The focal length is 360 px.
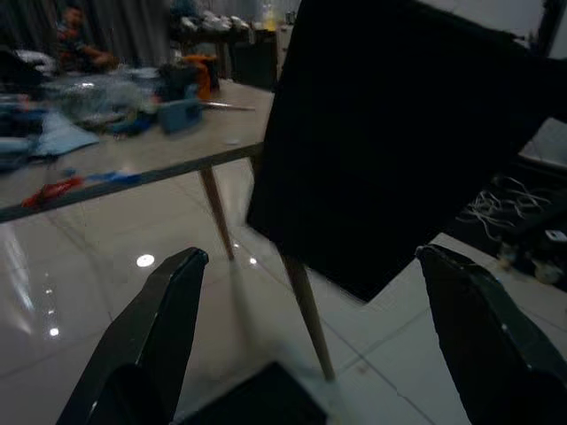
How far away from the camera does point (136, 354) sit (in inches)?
2.59

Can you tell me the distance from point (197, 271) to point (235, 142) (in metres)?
0.53

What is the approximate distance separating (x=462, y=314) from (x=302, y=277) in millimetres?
748

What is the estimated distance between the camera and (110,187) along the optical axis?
0.49 meters

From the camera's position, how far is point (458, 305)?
86 millimetres

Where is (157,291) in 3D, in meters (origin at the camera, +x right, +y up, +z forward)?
(-0.029, -0.019, 0.081)

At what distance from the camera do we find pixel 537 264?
4.325 ft

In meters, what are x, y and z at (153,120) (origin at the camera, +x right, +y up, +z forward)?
(-0.266, 0.178, 0.717)

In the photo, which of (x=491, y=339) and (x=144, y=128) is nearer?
(x=491, y=339)

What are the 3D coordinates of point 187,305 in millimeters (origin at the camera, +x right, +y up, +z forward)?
(-25, -24, 90)

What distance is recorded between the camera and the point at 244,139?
618 millimetres

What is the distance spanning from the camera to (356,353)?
109.4cm

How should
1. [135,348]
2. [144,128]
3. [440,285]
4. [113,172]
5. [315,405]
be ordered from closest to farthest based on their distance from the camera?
[135,348] → [440,285] → [113,172] → [144,128] → [315,405]

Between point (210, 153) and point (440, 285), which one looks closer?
point (440, 285)

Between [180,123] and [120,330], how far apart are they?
25.20 inches

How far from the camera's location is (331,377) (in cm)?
98.6

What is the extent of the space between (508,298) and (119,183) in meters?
0.51

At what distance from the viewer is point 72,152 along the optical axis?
0.61m

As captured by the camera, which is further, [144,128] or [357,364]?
[357,364]

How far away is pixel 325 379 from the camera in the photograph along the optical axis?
3.332 feet

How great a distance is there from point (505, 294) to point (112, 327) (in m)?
0.09

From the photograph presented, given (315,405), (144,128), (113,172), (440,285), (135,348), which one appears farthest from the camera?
(315,405)
